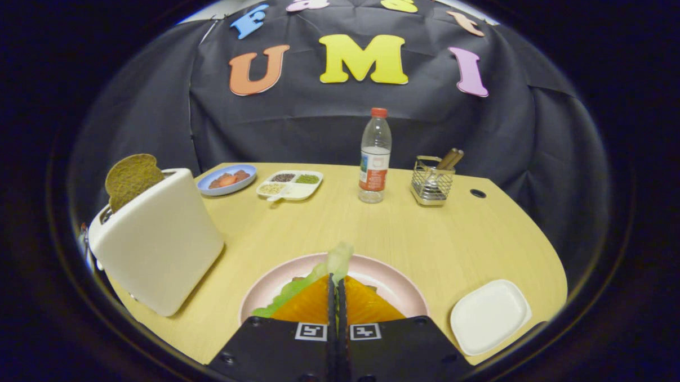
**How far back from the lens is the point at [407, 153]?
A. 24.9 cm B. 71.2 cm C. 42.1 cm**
B. 71.2 cm

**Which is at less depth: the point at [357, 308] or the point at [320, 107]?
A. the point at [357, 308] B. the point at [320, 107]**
A. the point at [357, 308]

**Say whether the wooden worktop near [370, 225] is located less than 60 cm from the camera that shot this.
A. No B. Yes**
B. Yes

